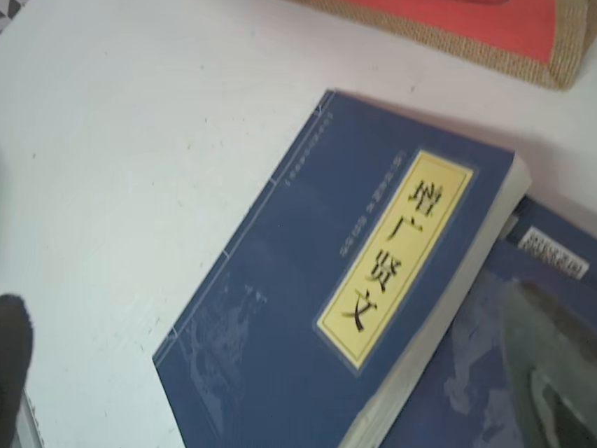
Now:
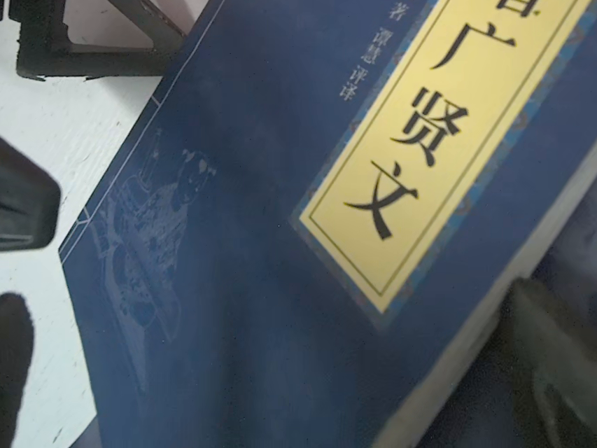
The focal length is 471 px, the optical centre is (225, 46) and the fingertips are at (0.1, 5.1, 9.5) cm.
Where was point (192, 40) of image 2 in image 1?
[251, 215]
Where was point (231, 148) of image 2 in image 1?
[276, 284]
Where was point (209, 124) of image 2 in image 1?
[262, 269]
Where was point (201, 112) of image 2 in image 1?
[257, 261]
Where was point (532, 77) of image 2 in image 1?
[428, 246]
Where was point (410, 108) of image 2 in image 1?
[375, 261]
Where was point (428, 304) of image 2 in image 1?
[379, 363]
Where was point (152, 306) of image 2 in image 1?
[225, 386]
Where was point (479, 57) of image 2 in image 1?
[406, 235]
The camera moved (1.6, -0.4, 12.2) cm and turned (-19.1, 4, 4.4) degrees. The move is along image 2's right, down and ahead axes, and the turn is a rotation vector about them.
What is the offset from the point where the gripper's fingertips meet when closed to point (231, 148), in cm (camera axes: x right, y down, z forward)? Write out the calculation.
In image 1: (276, 284)
Lens distortion: small, but non-square pixels can throw off triangulation
Depth ≈ 14.1 cm
Right of the camera ≈ 0.2 cm
Down from the camera ≈ 2.8 cm
Offset = (right, down, depth) − fingertips = (0.2, 2.8, 14.1) − (0.1, 5.1, 9.5) = (0.1, -2.3, 4.6) cm
Between the fingers? no
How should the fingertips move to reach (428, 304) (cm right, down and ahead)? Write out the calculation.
In image 1: (379, 363)
Lens distortion: small, but non-square pixels can throw off triangulation
Depth ≈ 9.3 cm
Right of the camera ≈ 4.0 cm
Down from the camera ≈ 4.7 cm
Offset = (right, down, depth) − fingertips = (4.0, 4.7, 9.3) − (0.1, 5.1, 9.5) = (3.9, -0.4, -0.2) cm
Between the fingers? maybe
